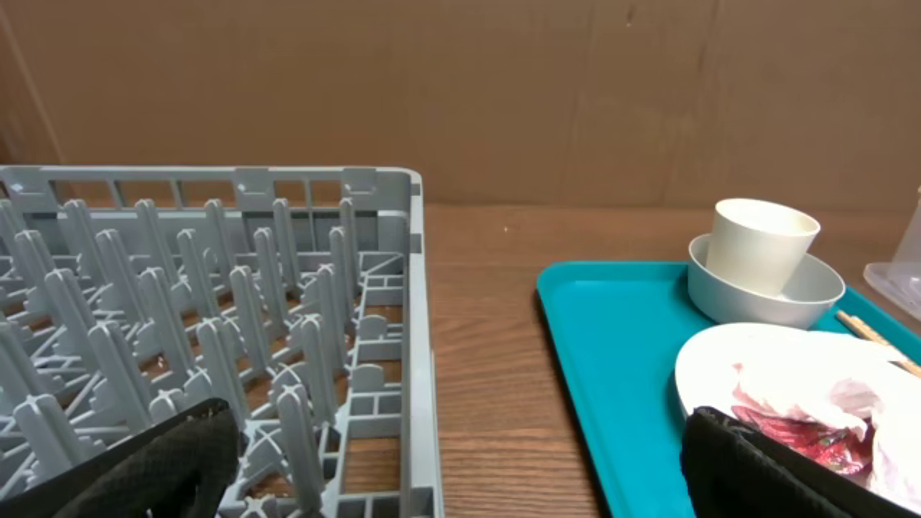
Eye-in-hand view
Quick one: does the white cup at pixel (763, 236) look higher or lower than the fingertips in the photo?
Higher
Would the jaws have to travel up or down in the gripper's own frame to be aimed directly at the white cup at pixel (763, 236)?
Down
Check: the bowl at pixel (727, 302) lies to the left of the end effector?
No
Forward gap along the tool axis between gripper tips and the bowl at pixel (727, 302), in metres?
0.257 m
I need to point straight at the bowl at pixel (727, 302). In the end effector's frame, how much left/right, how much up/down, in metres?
Right 0.218 m, then down 0.127 m
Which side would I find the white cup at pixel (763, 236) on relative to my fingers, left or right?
Right
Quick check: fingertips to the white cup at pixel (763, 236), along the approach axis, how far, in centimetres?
26.7 cm
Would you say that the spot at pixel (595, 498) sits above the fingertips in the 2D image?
No
